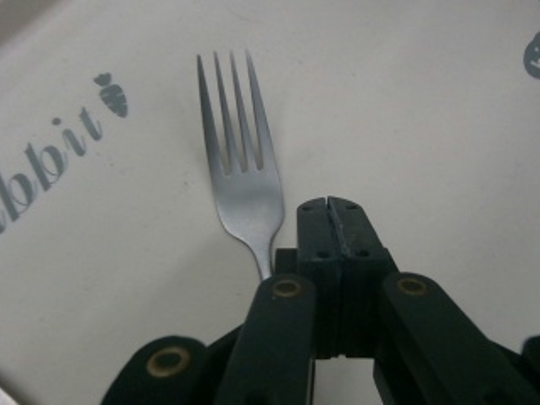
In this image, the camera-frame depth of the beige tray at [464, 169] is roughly 144 mm.
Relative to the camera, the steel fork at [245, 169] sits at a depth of 137 mm.
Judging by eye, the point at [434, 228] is 136 mm from the camera.
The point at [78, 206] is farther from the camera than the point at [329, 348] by 51 mm.
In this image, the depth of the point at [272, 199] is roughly 135 mm.
